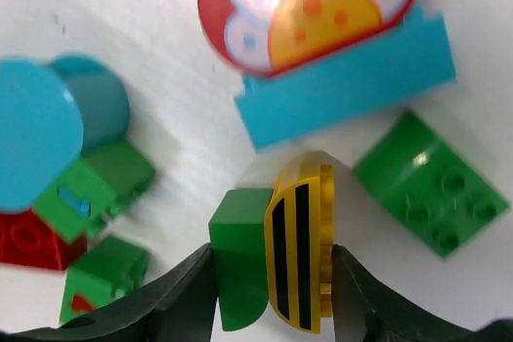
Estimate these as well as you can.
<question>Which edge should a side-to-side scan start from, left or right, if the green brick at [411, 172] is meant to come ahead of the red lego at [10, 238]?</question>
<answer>right</answer>
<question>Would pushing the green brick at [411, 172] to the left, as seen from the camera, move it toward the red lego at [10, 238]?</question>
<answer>yes</answer>
